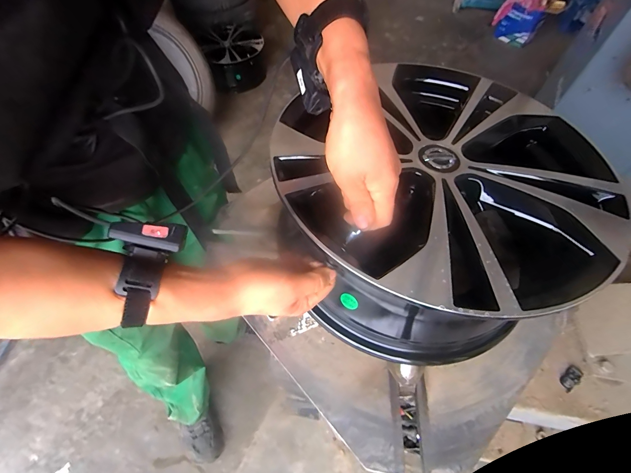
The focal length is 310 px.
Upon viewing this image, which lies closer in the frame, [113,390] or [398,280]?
[398,280]

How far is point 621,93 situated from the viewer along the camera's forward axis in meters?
1.150

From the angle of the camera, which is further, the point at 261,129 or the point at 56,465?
the point at 261,129

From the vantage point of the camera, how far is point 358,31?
268mm

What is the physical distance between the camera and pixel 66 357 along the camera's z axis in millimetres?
1064

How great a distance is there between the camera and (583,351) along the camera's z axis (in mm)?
640

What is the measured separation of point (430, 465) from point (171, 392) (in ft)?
2.254

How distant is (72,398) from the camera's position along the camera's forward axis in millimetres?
1005

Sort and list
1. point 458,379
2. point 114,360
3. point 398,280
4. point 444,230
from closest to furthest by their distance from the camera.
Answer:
point 398,280 → point 444,230 → point 458,379 → point 114,360

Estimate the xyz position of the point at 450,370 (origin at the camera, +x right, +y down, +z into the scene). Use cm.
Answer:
(19.5, 19.3, 45.0)

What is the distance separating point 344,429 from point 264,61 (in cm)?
201.8

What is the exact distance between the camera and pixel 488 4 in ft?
6.988

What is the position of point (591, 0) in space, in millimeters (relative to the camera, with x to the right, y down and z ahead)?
(1693, -1447, 1914)

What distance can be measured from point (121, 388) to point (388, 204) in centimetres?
113.2

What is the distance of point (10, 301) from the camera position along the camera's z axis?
24.6 centimetres

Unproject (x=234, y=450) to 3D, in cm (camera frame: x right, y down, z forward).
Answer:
(-24.4, 64.8, 94.7)

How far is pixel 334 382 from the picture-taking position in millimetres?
441

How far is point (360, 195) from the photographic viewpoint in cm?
30.8

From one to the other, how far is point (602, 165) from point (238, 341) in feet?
3.453

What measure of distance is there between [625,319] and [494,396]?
42.4cm

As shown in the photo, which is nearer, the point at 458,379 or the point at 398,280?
the point at 398,280

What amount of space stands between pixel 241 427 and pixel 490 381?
795 mm

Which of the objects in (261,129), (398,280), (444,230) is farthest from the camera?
(261,129)
